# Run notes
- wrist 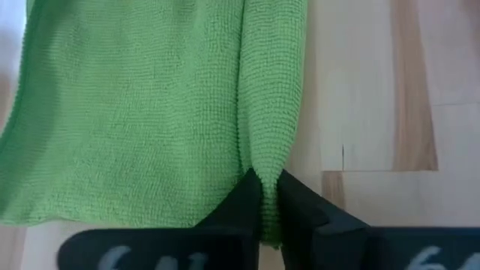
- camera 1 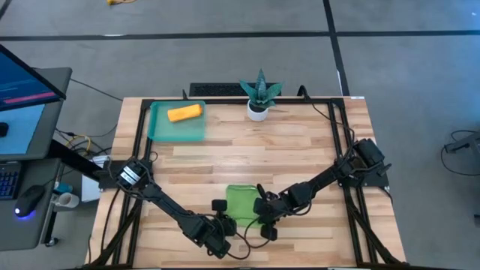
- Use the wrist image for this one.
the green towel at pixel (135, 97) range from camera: 12.5 centimetres
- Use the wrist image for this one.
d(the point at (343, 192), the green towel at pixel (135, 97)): 10.9 centimetres
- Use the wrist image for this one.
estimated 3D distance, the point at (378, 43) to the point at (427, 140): 4.4 centimetres
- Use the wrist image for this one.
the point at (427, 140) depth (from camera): 9.1 centimetres
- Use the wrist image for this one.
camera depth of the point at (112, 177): 11.7 centimetres
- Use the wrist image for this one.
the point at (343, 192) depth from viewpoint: 9.8 centimetres
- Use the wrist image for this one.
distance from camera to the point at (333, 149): 10.1 centimetres
